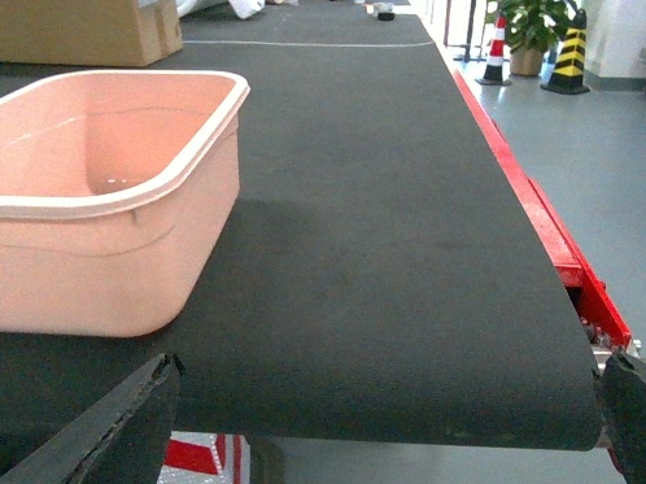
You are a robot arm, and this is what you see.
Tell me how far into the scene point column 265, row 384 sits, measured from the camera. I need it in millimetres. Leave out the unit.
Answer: 416
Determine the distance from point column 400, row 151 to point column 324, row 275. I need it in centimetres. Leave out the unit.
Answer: 36.4
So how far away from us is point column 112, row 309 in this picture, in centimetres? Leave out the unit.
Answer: 40.3
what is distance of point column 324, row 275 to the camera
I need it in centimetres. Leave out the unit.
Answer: 51.6
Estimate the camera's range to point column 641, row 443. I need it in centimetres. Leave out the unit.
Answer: 8.5
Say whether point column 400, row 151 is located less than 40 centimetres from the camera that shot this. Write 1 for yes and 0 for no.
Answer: 0
